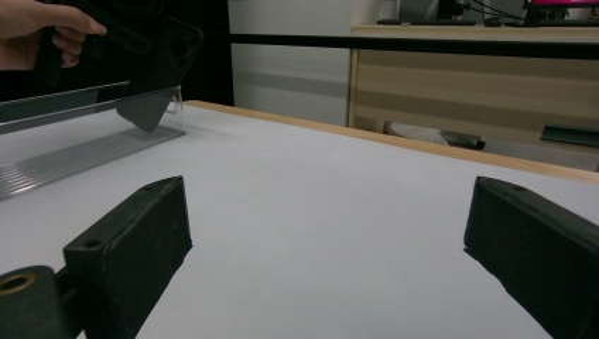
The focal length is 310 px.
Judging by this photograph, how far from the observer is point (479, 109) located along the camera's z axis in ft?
4.203

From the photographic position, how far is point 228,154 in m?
0.404

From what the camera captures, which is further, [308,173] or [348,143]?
[348,143]

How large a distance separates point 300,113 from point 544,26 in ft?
3.646

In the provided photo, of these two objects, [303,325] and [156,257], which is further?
[303,325]

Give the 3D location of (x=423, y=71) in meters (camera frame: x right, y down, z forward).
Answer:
(0.542, -0.427, 1.335)

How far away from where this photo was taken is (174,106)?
45.8 cm

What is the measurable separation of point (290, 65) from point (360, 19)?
41.4 cm

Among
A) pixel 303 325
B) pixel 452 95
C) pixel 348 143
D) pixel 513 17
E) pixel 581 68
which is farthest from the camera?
pixel 513 17

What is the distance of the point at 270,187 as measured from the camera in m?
0.326

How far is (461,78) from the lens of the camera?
1269 mm

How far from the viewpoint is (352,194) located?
12.23 inches

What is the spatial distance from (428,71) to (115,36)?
1.252 m

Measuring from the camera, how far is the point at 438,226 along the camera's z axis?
0.859 ft

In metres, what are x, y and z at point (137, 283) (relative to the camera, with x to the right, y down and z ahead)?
(-0.037, 0.026, 0.070)

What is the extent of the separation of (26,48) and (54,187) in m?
0.183

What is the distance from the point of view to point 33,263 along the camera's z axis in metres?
0.226
